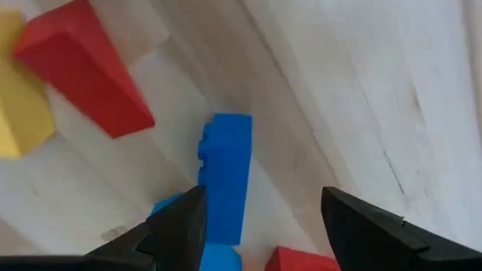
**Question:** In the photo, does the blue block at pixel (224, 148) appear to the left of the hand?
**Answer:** Yes

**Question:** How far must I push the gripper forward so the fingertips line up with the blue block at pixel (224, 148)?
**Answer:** Around 2.1 centimeters

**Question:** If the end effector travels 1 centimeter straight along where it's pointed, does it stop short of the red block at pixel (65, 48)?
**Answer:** Yes

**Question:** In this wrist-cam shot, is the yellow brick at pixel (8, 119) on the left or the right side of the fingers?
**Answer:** Left

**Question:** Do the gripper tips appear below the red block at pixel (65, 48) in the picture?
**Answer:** Yes

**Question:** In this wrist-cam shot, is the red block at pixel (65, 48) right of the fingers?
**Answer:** No

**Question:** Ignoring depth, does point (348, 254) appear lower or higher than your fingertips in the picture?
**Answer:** Lower

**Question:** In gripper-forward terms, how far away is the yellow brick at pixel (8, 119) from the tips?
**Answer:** Around 2.5 centimeters

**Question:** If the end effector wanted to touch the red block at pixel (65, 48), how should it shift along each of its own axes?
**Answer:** Left by 8.4 centimeters; up by 5.6 centimeters; forward by 2.6 centimeters

